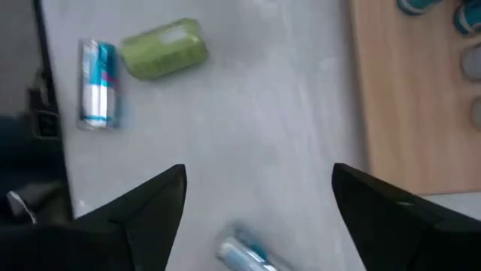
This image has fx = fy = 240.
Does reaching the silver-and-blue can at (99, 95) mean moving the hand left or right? left
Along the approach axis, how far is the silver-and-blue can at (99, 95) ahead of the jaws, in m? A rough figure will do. 0.27 m
